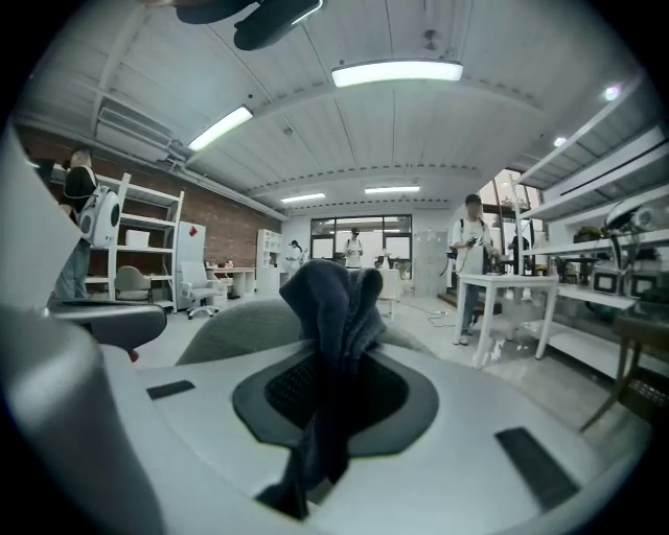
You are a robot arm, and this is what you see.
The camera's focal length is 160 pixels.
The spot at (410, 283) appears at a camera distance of four hundred fifty centimetres.
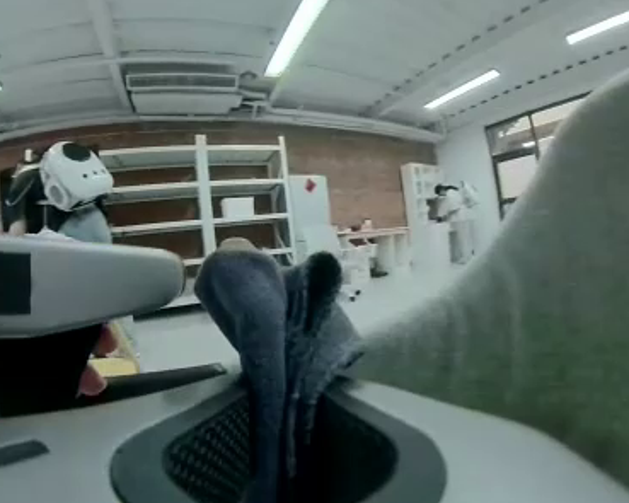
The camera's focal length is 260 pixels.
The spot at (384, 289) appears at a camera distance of three hundred sixteen centimetres.
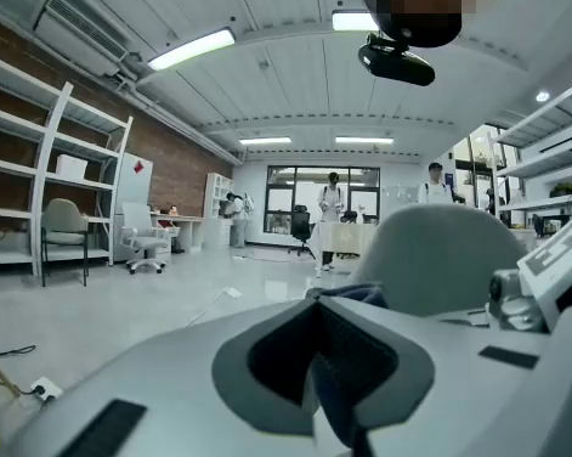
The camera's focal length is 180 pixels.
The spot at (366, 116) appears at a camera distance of two hundred ninety-two centimetres.
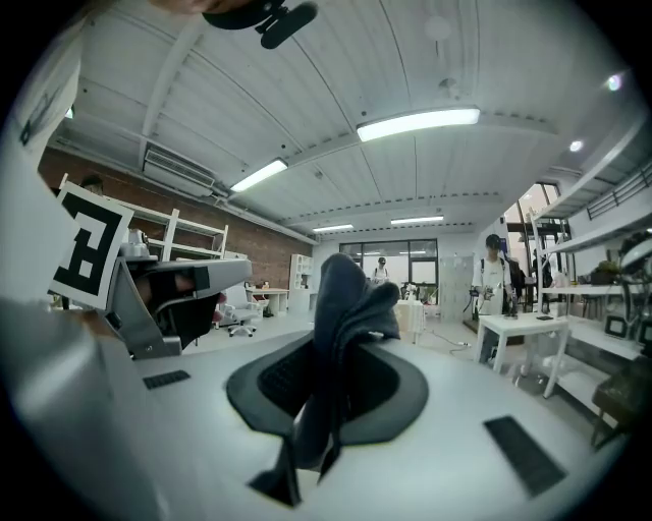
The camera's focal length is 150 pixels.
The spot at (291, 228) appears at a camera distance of five hundred eleven centimetres.
